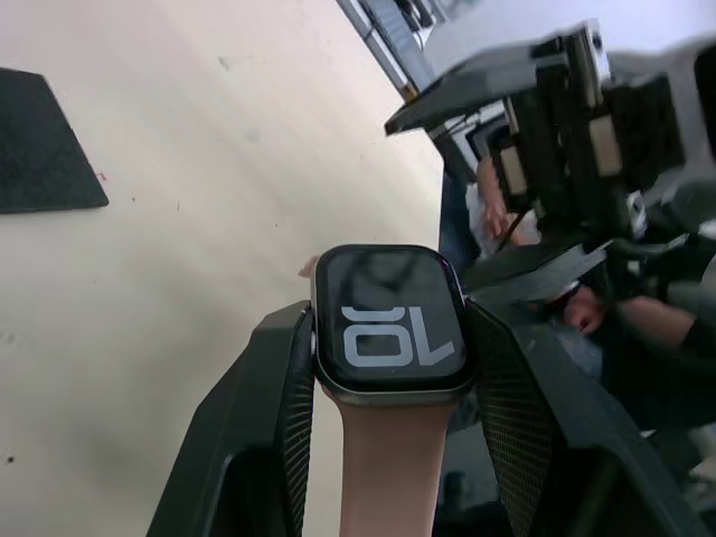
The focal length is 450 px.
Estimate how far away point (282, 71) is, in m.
0.341
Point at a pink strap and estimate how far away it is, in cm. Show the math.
Location: (386, 459)
Edges: (342, 469), (440, 469)
Apparent size = 440 - 342 = 98 px
Actual size ≈ 2.0 cm
Depth = focal length * actual size / apparent size = 450 * 2.0 / 98 = 9.2 cm
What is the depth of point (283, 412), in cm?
6.3
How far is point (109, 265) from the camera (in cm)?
16.9
